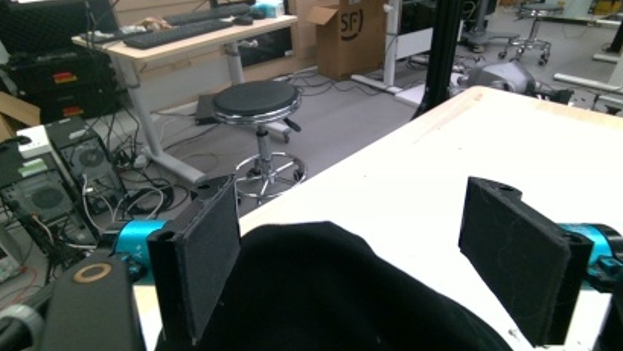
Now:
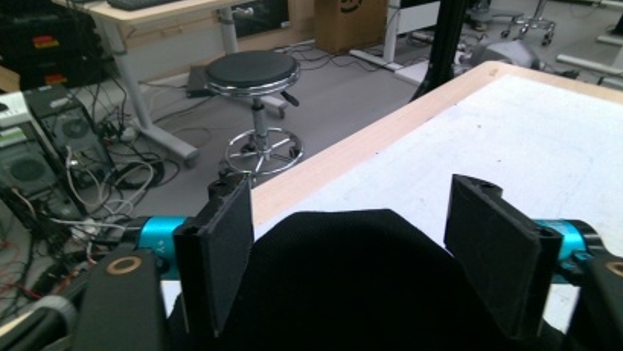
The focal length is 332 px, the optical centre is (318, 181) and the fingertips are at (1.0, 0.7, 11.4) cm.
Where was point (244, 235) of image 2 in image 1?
[228, 240]
